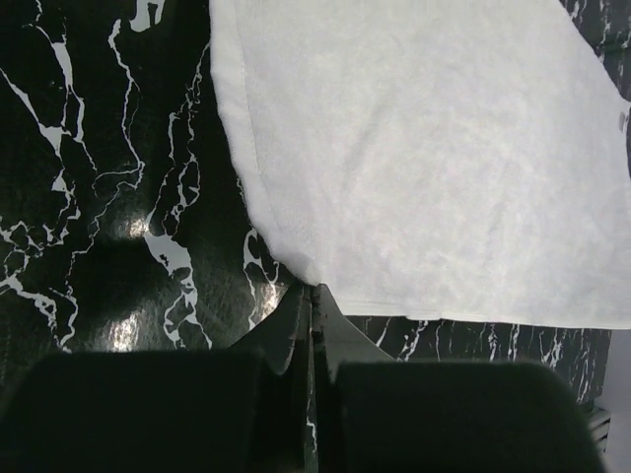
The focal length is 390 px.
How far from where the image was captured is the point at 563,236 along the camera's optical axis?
46.0 centimetres

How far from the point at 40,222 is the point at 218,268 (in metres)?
0.08

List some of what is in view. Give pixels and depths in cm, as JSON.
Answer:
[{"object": "cloth", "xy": [424, 168], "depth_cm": 30.2}]

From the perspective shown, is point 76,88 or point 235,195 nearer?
point 76,88

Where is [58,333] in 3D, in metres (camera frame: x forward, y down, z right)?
(0.167, 0.041, -0.113)

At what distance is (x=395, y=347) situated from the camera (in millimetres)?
310

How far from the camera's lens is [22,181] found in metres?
0.15

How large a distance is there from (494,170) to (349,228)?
0.19 meters

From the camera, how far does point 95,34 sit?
16.4 centimetres

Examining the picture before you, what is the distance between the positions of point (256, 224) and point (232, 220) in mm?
15

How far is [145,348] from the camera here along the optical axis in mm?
191

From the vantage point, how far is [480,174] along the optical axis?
0.35 metres

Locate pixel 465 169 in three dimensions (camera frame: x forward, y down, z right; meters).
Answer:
(0.335, -0.061, 0.130)

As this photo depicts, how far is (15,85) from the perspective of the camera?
150 millimetres

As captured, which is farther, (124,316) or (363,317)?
(363,317)

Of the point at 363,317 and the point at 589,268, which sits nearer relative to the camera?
the point at 363,317

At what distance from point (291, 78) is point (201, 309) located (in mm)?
142

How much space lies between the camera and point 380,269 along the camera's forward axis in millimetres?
281
